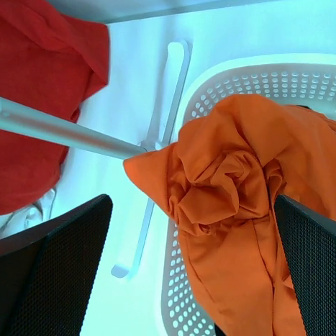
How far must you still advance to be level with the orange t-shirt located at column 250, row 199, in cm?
7.8 cm in the pointing direction.

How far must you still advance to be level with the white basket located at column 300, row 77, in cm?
20.0 cm in the pointing direction.

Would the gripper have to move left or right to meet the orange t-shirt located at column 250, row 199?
It's right for the orange t-shirt located at column 250, row 199.

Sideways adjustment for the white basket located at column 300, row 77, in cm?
It's 12.2 cm right.

